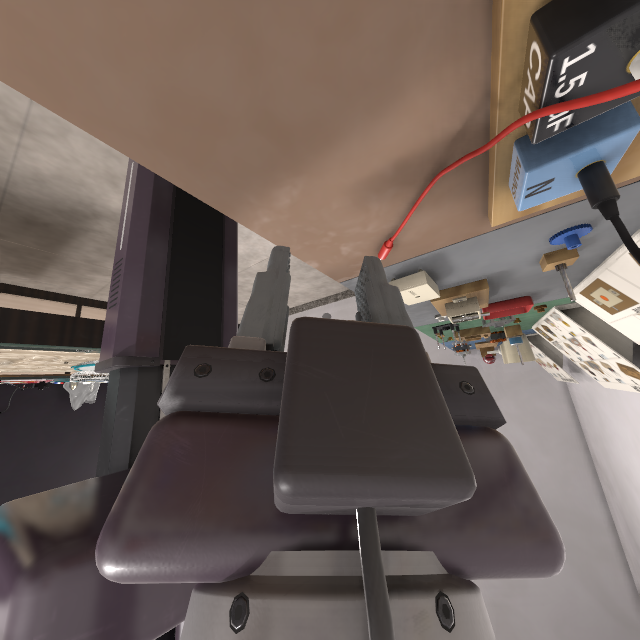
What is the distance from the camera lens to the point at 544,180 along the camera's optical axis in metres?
0.161

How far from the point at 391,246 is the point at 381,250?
0.56 inches

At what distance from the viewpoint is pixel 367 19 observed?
0.112 m

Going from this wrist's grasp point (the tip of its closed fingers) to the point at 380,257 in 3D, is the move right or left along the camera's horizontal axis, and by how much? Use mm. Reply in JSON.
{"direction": "right", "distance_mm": 75}

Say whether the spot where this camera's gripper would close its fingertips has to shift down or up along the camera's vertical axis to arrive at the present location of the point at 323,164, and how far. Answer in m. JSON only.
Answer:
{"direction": "up", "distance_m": 0.086}

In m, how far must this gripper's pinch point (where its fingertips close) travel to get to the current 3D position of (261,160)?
0.098

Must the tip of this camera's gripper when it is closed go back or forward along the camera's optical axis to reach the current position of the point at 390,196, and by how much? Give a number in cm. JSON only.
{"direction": "forward", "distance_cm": 6.7}

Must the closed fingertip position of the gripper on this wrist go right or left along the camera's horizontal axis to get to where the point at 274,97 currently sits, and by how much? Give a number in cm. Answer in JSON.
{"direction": "left", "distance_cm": 2.9}

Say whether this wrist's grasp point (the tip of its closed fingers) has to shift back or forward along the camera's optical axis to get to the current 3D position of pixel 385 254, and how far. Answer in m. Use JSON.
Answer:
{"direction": "forward", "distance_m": 0.146}

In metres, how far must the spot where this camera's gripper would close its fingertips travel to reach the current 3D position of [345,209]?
0.111

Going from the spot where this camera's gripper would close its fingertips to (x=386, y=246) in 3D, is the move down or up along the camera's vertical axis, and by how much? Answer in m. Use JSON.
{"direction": "up", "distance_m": 0.056}

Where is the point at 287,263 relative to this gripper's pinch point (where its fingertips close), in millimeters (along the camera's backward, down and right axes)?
(24, 1, -21)

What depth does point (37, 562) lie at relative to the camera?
0.161 meters

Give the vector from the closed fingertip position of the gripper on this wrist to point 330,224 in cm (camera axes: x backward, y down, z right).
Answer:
(-9.8, -6.8, 0.8)

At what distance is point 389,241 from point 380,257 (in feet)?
0.104

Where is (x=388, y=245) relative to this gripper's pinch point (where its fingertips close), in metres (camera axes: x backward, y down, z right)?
(-0.131, -0.056, 0.078)

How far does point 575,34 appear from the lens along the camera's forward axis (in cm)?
9.3

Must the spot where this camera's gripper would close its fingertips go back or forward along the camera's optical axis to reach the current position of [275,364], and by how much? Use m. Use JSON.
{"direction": "back", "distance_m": 0.083}

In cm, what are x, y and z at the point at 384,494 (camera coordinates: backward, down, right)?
(-3.5, 2.5, 0.9)
